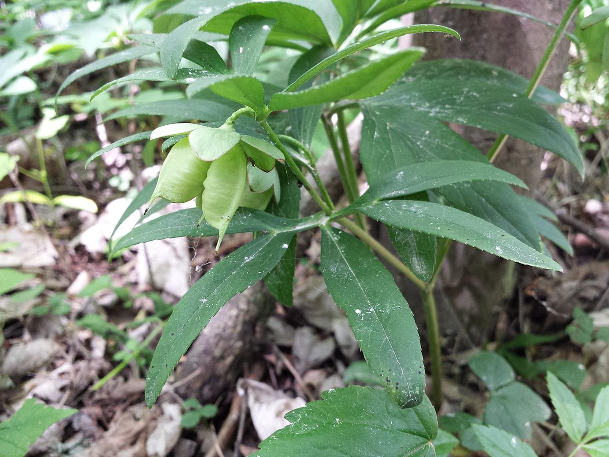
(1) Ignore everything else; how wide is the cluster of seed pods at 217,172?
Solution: About 3.5 cm.
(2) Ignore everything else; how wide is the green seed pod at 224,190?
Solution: About 1.1 cm.
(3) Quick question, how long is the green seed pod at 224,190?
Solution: About 2.9 cm.
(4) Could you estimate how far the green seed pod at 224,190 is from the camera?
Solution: About 13.5 cm.
